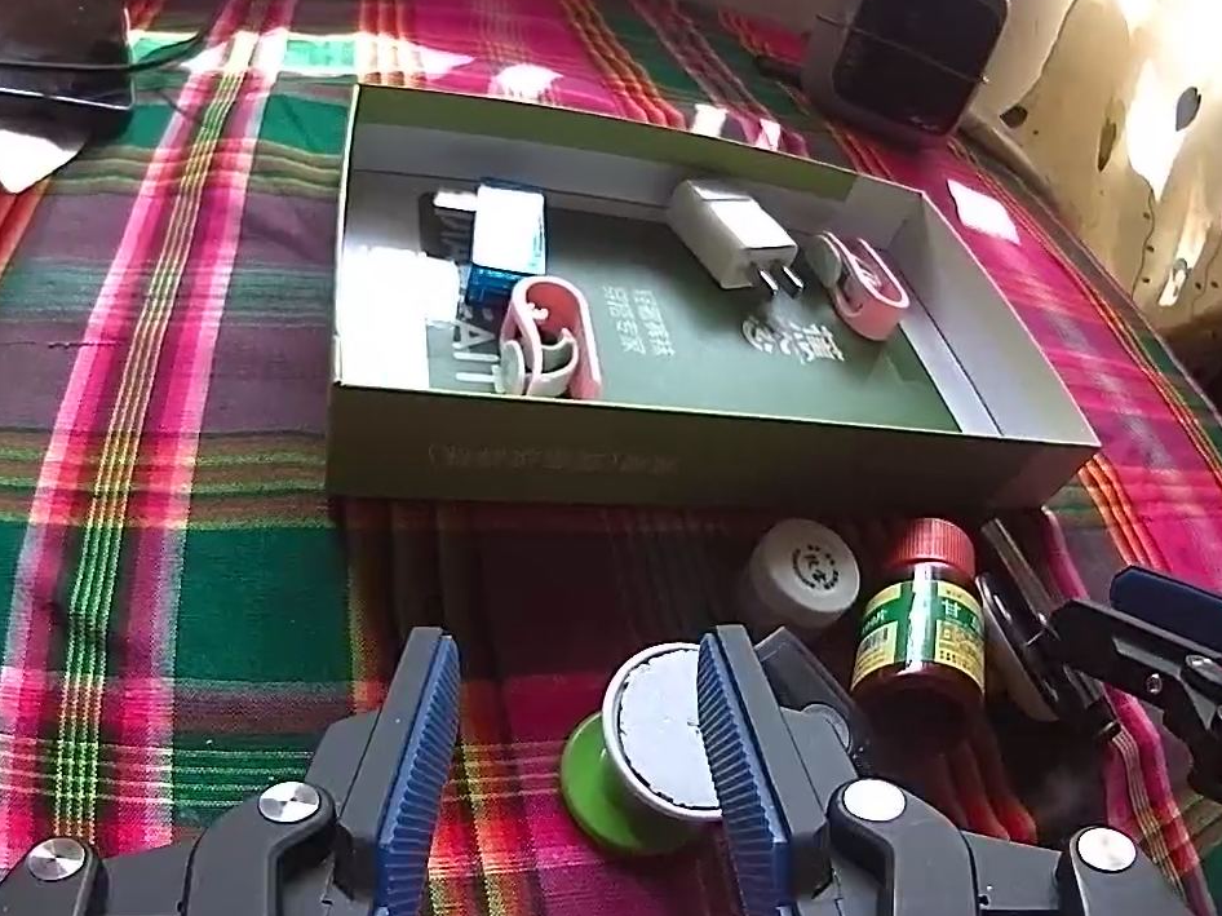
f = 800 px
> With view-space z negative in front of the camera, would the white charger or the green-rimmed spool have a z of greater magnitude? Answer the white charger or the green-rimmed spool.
The white charger.
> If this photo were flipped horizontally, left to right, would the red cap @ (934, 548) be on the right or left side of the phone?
Left.
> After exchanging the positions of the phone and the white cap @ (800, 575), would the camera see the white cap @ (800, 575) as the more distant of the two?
Yes.
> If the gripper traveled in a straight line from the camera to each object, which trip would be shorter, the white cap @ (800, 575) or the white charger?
The white cap.
